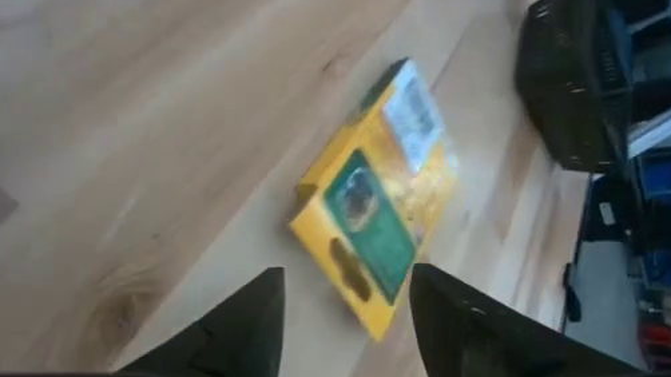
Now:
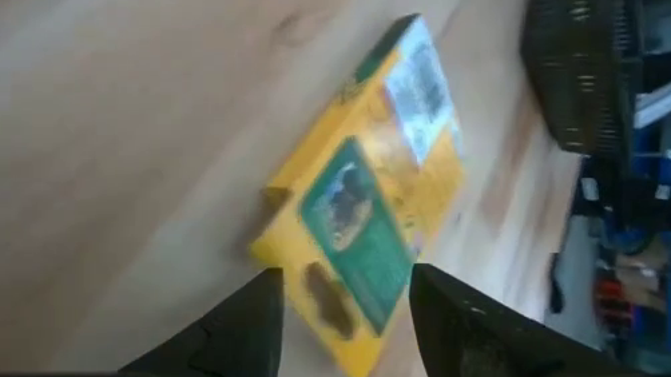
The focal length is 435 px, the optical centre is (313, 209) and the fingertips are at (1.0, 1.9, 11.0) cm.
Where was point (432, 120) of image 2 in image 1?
[424, 138]
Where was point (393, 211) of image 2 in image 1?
[396, 207]
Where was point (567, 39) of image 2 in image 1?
[553, 73]
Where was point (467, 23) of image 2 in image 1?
[466, 63]
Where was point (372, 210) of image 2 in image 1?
[378, 204]
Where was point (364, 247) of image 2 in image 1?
[374, 231]
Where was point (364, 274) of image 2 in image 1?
[375, 252]
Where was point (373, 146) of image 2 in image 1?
[376, 156]
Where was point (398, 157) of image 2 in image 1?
[398, 165]
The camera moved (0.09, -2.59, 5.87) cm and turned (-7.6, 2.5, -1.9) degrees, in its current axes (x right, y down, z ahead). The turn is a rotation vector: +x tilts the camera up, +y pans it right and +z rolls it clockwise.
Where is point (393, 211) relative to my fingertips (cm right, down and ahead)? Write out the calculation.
Match in image 1: (396, 207)
Lens distortion: small
Without the rotation = (396, 207) rotated by (7.6, -2.5, 1.9) degrees = (378, 152)
Parallax in y = 152 − 211 = -59 px
Pixels from centre = 152 − 209 = -57 px
Depth = (focal length × move down − pixels from centre × move ahead) ÷ parallax = (435 × (-2.59) − (-57) × 5.87) ÷ (-59) = (-1126.65 − (-334.59)) ÷ (-59) = -792.06 ÷ (-59) = 13.4 cm
Right of the camera = (x − centre x) × depth ÷ focal length = (393 − 313) × 13.4 ÷ 435 = 2.5 cm
Down from the camera = (y − centre y) × depth ÷ focal length = (211 − 209) × 13.4 ÷ 435 = 0.1 cm
From the fingertips = (right, down, depth) − fingertips = (2.5, 0.1, 13.4) − (1.0, 1.9, 11.0) = (1.5, -1.8, 2.4) cm
Is that point where the fingertips would close? no
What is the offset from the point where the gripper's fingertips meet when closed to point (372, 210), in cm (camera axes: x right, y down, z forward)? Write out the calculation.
Match in image 1: (378, 204)
Lens distortion: small
Without the rotation = (378, 204) rotated by (7.6, -2.5, 1.9) degrees = (360, 148)
Parallax in y = 148 − 210 = -62 px
Pixels from centre = 148 − 209 = -61 px
Depth = (focal length × move down − pixels from centre × move ahead) ÷ parallax = (435 × (-2.59) − (-61) × 5.87) ÷ (-62) = (-1126.65 − (-358.07)) ÷ (-62) = -768.58 ÷ (-62) = 12.4 cm
Right of the camera = (x − centre x) × depth ÷ focal length = (372 − 313) × 12.4 ÷ 435 = 1.7 cm
Down from the camera = (y − centre y) × depth ÷ focal length = (210 − 209) × 12.4 ÷ 435 = 0.0 cm
From the fingertips = (right, down, depth) − fingertips = (1.7, 0.0, 12.4) − (1.0, 1.9, 11.0) = (0.7, -1.9, 1.4) cm
Is that point where the fingertips would close? no
